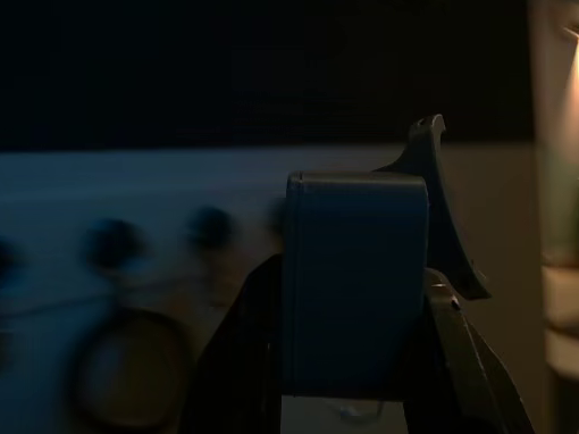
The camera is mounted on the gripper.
Tell me the distance from the camera to pixel (122, 233). -> 7.3 inches.
camera to pixel (275, 294) distance pls -> 3.5 inches.
Could you tell me how far apart pixel (87, 241) and pixel (122, 233) really are? -> 0.5 inches.
Depth estimate for pixel (364, 384), please. -> 3.3 inches.
Any idea how far pixel (396, 299) is from pixel (364, 384)? -> 0.7 inches.
Give the depth of pixel (248, 315) relative to the camera. -> 3.2 inches.
